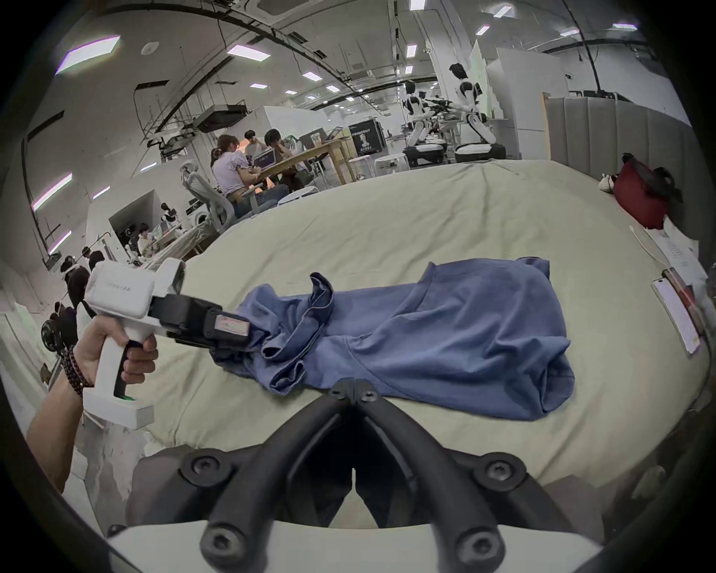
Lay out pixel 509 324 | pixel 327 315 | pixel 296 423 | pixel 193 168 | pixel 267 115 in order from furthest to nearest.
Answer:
pixel 267 115
pixel 193 168
pixel 327 315
pixel 509 324
pixel 296 423

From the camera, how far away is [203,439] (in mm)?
167

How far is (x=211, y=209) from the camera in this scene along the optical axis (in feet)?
4.857

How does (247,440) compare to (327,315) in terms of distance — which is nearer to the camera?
(247,440)

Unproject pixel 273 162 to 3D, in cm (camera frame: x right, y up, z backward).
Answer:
(-89.8, 132.6, -191.2)

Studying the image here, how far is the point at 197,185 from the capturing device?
1261 millimetres

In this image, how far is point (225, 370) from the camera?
0.252 metres

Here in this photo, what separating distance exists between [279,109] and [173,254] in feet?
20.140

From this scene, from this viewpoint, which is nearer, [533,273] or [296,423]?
[296,423]

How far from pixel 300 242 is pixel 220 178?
1707 millimetres

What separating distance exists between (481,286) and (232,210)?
1.892 m

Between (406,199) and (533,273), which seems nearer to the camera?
(533,273)

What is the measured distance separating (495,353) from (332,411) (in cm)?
14.4

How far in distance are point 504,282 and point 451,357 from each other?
0.090m

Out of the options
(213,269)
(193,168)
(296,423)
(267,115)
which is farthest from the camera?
(267,115)

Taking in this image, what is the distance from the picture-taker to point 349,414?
8.4 cm

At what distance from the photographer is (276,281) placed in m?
0.407

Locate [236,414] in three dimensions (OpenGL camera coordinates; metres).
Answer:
(-0.141, -0.149, -0.193)

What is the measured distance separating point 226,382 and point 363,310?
0.696 feet

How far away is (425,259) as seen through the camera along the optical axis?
323 millimetres

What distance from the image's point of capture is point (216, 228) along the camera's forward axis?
1611mm

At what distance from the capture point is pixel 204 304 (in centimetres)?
20.7

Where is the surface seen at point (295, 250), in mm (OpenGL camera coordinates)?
(-151, 89, -500)
